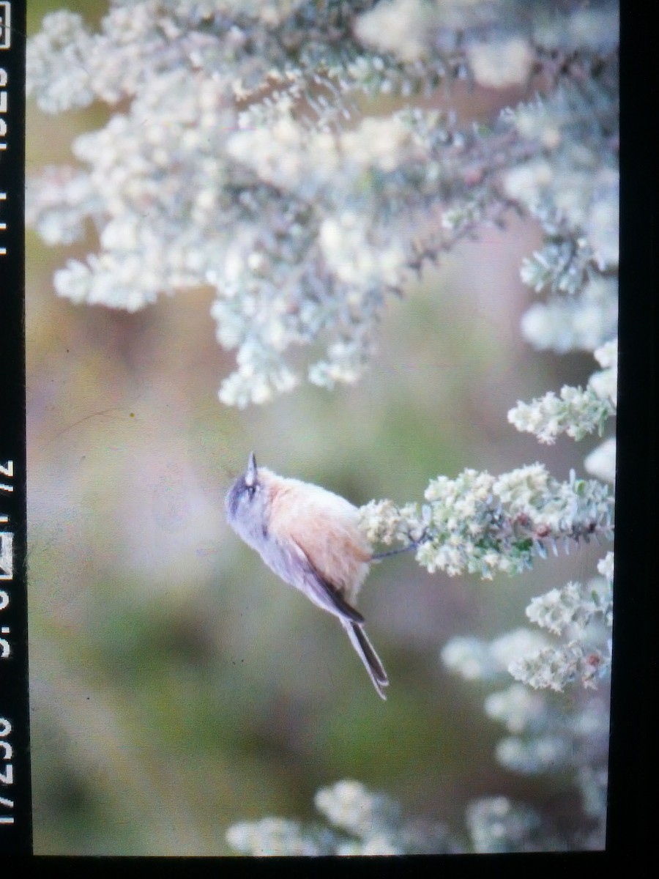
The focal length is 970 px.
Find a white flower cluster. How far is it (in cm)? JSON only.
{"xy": [493, 520], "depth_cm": 41.0}
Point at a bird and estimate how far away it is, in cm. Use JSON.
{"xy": [307, 546], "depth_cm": 40.7}
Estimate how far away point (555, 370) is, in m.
0.408
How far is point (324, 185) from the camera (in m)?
0.403
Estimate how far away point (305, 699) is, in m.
0.415
